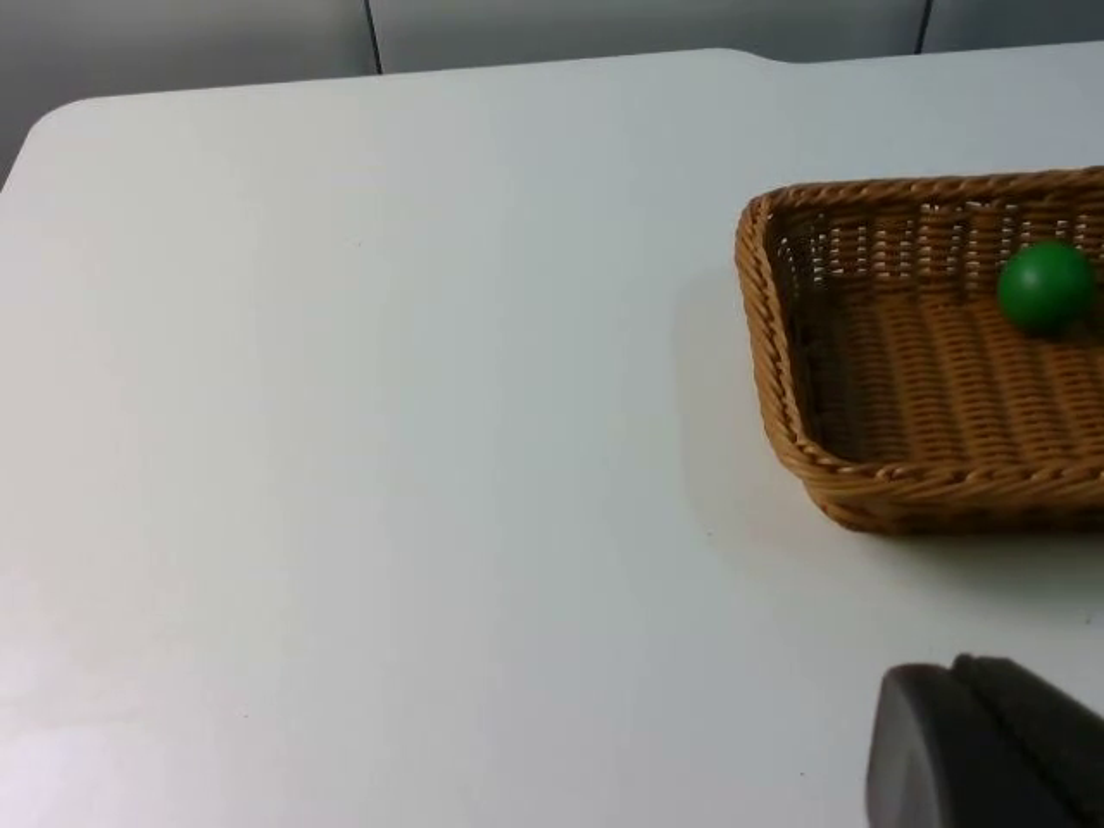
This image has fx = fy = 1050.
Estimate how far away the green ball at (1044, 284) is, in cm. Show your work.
Real span ≈ 4.2 cm
Edge pixels: (1026, 249), (1065, 324)
Apparent span = √((1065 − 1026)² + (324 − 249)²) = 85 px
Distance = focal length × real span ÷ apparent span = 1050 × 4.2 ÷ 85 = 51.9 cm
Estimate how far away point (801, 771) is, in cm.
40.5
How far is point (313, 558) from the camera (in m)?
0.489
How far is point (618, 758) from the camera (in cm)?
41.3
